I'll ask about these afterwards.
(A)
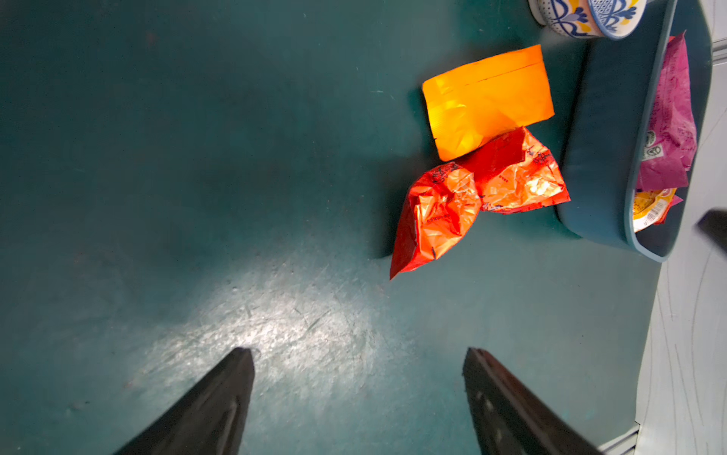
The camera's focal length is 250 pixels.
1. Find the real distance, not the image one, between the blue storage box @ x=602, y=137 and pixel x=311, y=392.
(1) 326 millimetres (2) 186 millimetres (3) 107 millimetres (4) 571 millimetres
1
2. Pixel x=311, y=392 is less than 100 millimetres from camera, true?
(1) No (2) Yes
1
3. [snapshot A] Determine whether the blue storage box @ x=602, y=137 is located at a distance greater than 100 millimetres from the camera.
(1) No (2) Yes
2
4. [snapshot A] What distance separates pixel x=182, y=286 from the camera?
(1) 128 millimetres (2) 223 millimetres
1
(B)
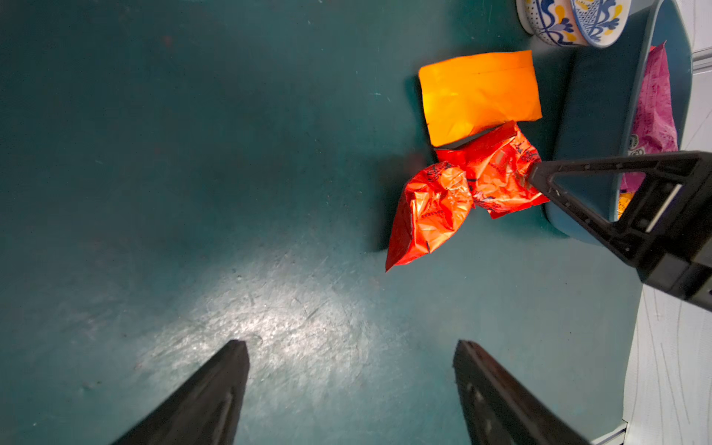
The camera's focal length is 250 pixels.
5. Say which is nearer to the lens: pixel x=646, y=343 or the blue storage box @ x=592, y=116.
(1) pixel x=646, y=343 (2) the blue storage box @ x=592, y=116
2
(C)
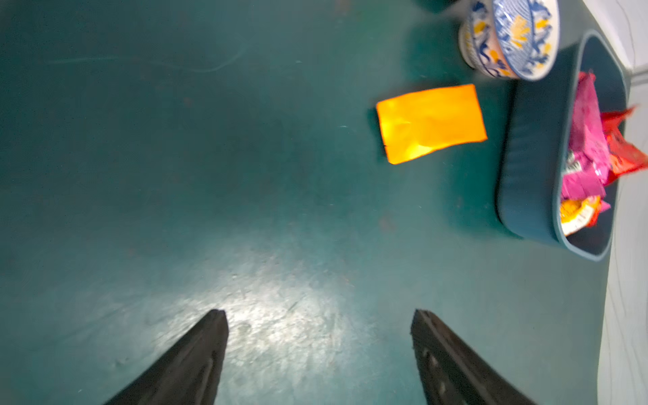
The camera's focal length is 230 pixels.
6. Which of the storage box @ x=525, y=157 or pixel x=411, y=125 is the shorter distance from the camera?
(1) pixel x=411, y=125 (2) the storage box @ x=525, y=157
1
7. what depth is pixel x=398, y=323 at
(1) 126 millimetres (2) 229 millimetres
2
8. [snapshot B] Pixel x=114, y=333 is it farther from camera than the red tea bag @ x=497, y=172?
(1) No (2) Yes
1
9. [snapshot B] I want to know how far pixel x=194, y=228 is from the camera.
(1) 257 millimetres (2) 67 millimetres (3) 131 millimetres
3
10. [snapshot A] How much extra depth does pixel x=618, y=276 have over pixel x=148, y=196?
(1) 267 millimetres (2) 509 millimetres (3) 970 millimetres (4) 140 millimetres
1
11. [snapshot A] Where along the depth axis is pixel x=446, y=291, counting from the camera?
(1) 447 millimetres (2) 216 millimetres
2
